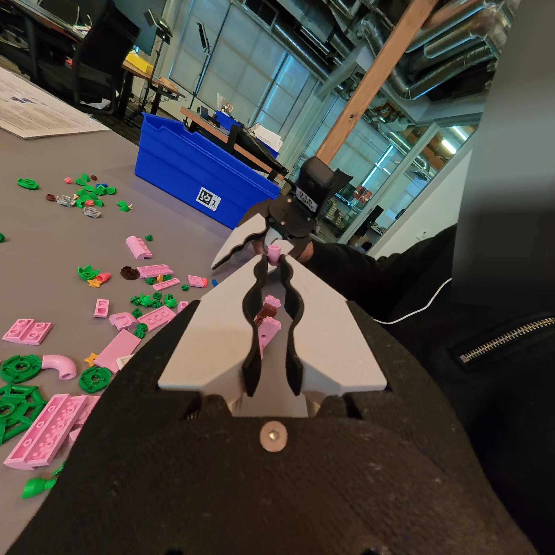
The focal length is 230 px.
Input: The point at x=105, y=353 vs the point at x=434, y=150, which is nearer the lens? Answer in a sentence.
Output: Depth-wise, of the point at x=105, y=353 and the point at x=434, y=150, the nearer is the point at x=105, y=353.
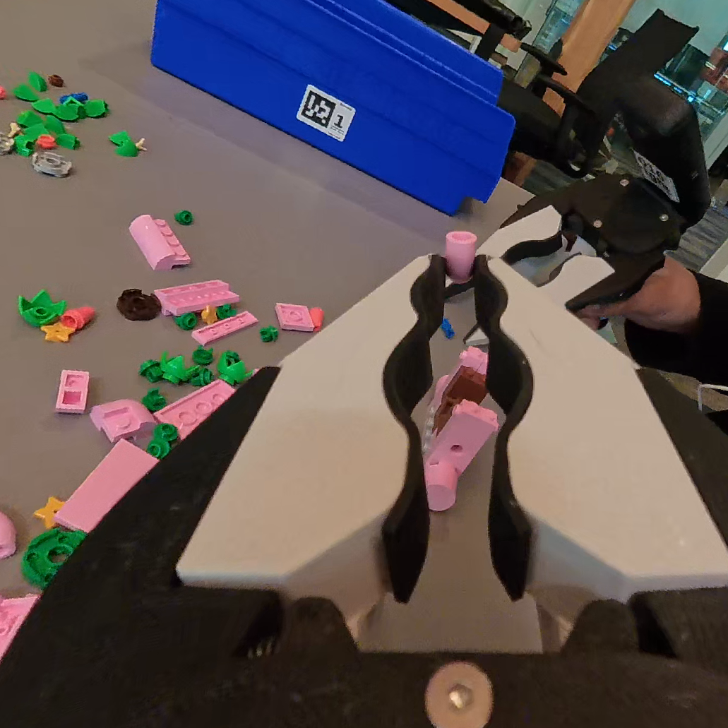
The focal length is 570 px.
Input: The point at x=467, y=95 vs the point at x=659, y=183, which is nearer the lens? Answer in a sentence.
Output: Depth-wise, of the point at x=467, y=95 and the point at x=659, y=183, the nearer is the point at x=659, y=183.
